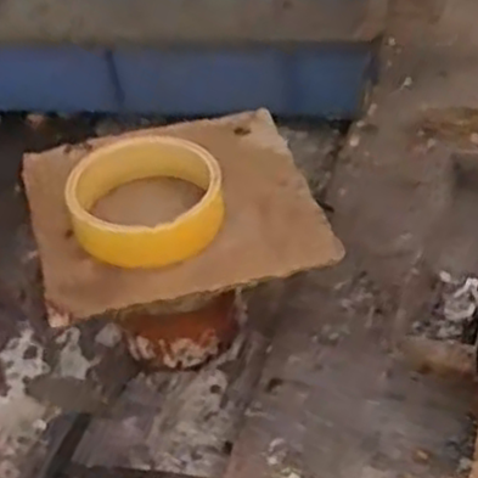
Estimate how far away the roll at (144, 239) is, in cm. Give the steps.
Endpoints: (64, 202), (224, 202)
Actual span ≈ 9.1 cm
Apparent span = 224 - 64 = 160 px
Focal length ≈ 860 px
Distance = focal length * actual span / apparent span = 860 * 9.1 / 160 = 48.9 cm
